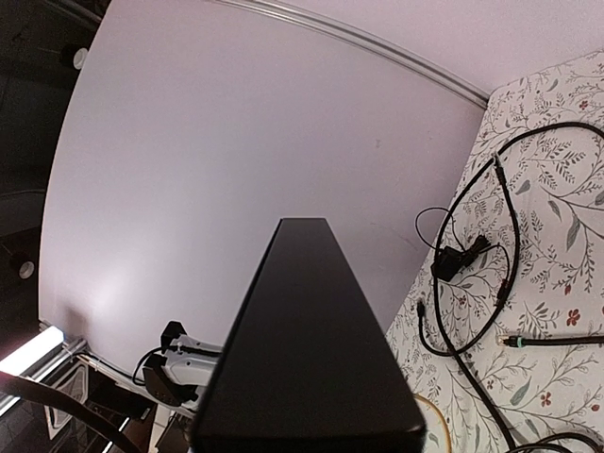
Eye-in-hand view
- camera range to the surface at (71,191) (centimetres): 68
- Euclidean the surface at (192,147)–the surface at (65,291) (centimetres): 58
- deeper of the surface at (192,147) and the surface at (435,260): surface at (192,147)
- camera range to the surface at (65,291) (centimetres): 74
